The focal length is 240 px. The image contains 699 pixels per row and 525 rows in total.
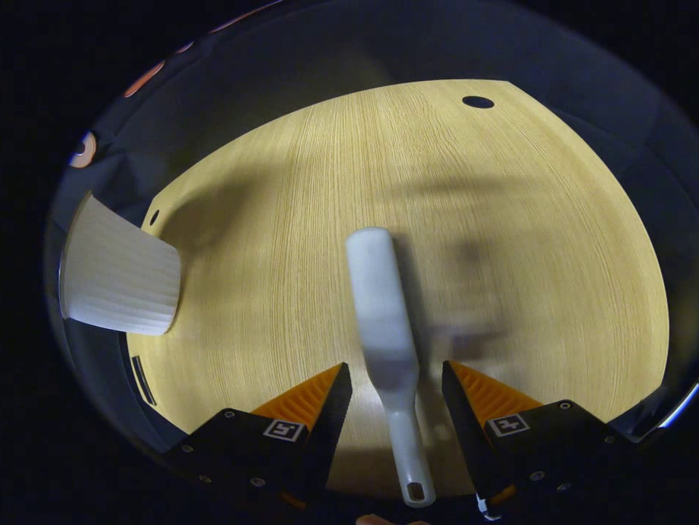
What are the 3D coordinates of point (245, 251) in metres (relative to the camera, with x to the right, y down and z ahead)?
(-0.134, -0.017, 0.276)

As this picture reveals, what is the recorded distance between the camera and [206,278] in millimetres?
289

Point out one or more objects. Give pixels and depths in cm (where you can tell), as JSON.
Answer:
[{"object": "ribbed white bin", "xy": [117, 278]}, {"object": "wooden desktop", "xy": [503, 240], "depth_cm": 17.8}, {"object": "white small broom", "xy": [383, 313]}]

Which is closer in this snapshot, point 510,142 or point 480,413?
point 480,413

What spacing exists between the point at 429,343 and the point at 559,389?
0.468 feet

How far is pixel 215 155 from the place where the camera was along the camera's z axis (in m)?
0.44

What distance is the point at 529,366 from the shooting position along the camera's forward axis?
0.437 ft

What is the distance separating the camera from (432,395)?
6.13 inches

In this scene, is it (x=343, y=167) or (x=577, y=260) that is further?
(x=343, y=167)

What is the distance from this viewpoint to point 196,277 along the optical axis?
0.30 meters

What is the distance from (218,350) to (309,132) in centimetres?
39.0

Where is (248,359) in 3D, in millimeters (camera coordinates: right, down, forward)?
(-118, 120, 224)

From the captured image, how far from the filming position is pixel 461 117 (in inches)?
9.78

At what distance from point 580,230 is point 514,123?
20.9 cm

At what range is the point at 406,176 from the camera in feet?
0.77

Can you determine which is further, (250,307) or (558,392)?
(250,307)

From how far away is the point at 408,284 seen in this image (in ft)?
0.64

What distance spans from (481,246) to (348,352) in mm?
161
